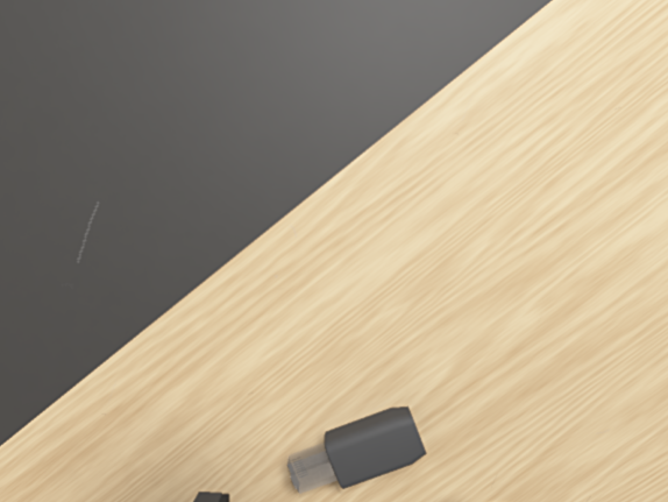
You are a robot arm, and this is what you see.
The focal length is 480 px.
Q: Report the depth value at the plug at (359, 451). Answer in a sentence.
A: The plug at (359, 451) lies at roughly 16.0 centimetres from the camera.
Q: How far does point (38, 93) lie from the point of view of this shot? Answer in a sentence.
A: Point (38, 93) is at a depth of 16.3 centimetres.
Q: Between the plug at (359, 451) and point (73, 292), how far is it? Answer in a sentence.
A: Point (73, 292) and the plug at (359, 451) are 11.5 centimetres apart.
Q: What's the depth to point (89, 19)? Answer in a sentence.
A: Point (89, 19) appears at a camera distance of 16.1 centimetres.
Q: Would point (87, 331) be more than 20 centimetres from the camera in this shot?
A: no
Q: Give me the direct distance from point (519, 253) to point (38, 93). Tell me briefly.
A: Straight-line distance, point (519, 253) to point (38, 93): 17.5 centimetres.
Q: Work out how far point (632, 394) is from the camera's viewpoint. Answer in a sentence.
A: The camera sees point (632, 394) at a depth of 17.4 centimetres.
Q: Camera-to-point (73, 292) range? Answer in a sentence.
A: Looking through the camera, point (73, 292) is about 16.8 centimetres away.
